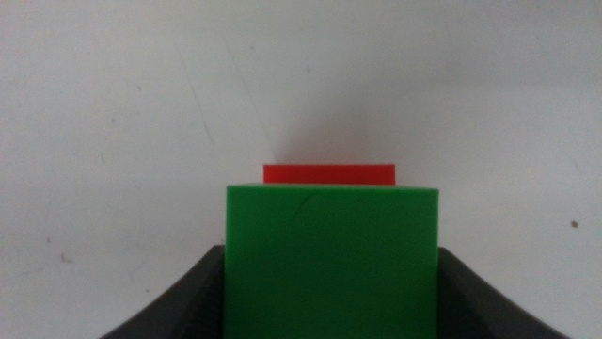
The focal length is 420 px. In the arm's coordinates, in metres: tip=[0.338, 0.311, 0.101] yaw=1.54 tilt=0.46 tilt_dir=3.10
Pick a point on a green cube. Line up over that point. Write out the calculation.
Green cube: at (331, 259)
Going straight down, the gripper lands at: (325, 282)
Error right in the image ~ 0.002 m
Error up in the image ~ 0.007 m
Image right, in the arm's axes = (cos(yaw), sin(yaw)) = (cos(1.54), sin(1.54)) = (0.031, 1.000)
Image up, in the arm's axes = (-sin(yaw), cos(yaw)) = (-1.000, 0.031)
Move = error right * image right + error up * image up = 0.002 * (0.031, 1.000) + 0.007 * (-1.000, 0.031) = (-0.007, 0.002) m
Goal = tip + move = (0.338, 0.311) + (-0.007, 0.002) = (0.331, 0.313) m
Length of the move = sqrt((-0.007)**2 + 0.002**2) = 0.007 m
Already lined up (within 0.02 m)? 0.007 < 0.02, so yes
